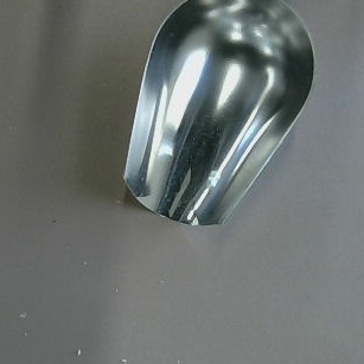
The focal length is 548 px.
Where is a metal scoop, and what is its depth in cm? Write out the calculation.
Pixel: (216, 118)
Edges: (170, 14), (313, 62)
Apparent span = √((313 − 170)² + (62 − 14)²) = 151 px
Actual span ≈ 9.2 cm
Distance = focal length × actual span ÷ apparent span = 548 × 9.2 ÷ 151 = 33.4 cm
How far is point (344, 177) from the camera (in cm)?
35.8
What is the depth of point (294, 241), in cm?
35.5
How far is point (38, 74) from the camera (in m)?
0.370
